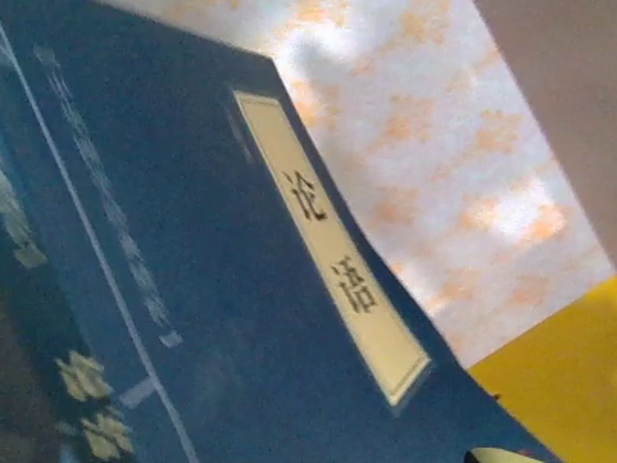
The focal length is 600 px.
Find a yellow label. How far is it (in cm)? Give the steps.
Position in the image: (391, 352)
Edge pixels: (249, 93), (412, 386)
Span in the image = sqrt((412 - 249)^2 + (386 - 93)^2) = 335 px
True span: about 9.0 cm
Distance from the camera = focal length * true span / span in the image = 600 * 9.0 / 335 = 16.1 cm
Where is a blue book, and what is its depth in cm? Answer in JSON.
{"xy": [272, 420], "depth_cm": 11.1}
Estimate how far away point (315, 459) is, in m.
0.119
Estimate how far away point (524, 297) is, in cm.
73.2
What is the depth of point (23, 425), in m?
0.223
